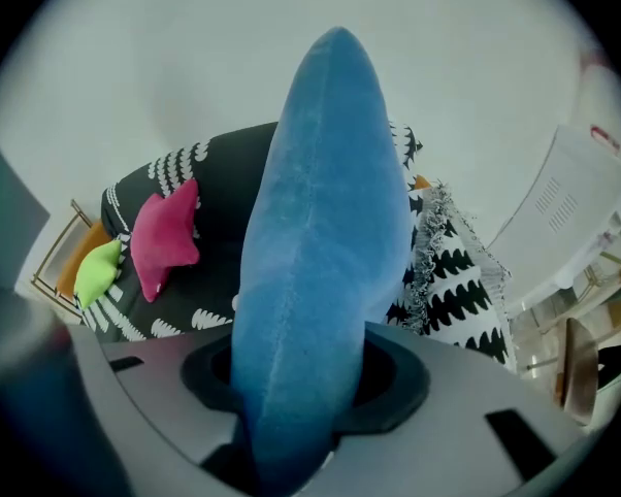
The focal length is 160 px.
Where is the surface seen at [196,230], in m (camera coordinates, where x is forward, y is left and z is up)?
(0.425, 0.360, 0.055)

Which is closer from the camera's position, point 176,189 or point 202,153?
point 202,153

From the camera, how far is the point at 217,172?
0.328 metres

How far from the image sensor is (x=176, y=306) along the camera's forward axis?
313mm

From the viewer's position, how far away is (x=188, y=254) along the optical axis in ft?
1.022

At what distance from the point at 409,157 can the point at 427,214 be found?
0.433ft

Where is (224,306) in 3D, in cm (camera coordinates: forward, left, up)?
(31.2, 19.2, -13.2)

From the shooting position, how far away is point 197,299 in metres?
0.324

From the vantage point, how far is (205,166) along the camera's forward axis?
32.2 cm

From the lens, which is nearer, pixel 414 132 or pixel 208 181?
pixel 414 132

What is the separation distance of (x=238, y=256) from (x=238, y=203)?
0.141m

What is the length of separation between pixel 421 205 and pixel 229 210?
0.436m

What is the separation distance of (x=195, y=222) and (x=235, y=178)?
20.6 cm

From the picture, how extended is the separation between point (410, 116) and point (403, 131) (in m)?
0.052

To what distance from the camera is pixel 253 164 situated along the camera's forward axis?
0.314m

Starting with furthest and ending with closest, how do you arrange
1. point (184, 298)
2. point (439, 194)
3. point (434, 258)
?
point (184, 298) > point (439, 194) > point (434, 258)

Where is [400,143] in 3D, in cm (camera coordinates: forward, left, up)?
(25.3, -18.4, 21.0)

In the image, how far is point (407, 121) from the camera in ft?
0.813

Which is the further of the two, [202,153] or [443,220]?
[202,153]

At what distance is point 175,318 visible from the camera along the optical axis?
11.57 inches

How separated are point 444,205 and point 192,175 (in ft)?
1.896

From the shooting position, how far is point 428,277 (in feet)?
0.619

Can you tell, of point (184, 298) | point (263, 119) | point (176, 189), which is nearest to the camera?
point (263, 119)
